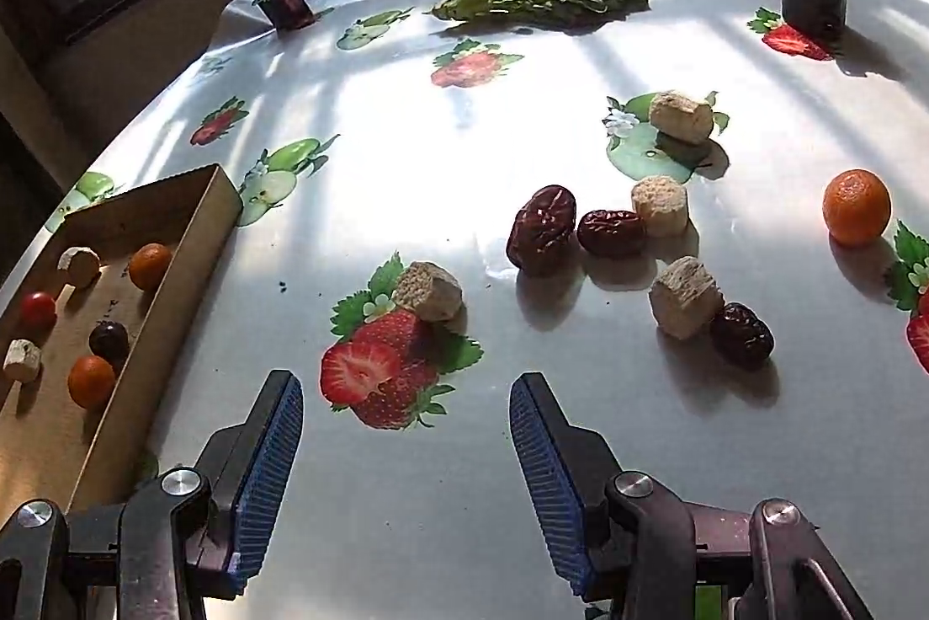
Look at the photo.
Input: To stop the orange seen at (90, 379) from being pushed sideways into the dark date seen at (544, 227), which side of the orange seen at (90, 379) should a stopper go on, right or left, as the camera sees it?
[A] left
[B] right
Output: [B]
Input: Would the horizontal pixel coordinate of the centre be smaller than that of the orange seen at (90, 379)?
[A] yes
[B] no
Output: [B]
